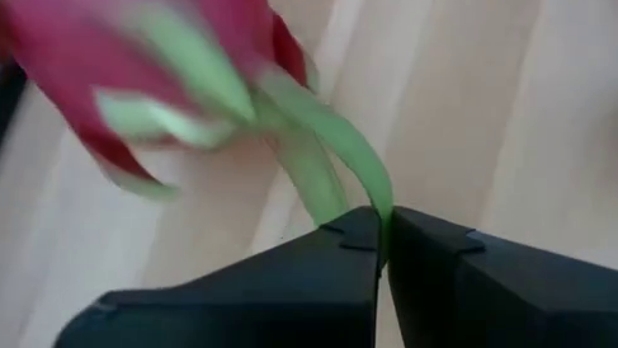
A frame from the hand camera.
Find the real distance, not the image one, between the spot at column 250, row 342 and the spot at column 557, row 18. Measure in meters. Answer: 0.200
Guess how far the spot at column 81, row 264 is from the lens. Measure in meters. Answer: 0.206
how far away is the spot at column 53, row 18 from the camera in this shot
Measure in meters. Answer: 0.119
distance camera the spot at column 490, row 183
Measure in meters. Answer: 0.170
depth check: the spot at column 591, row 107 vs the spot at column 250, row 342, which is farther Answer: spot at column 591, row 107
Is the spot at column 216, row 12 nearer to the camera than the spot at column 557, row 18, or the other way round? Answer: spot at column 216, row 12
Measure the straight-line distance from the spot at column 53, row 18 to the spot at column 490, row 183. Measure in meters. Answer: 0.164
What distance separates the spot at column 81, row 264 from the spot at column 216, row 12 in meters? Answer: 0.151
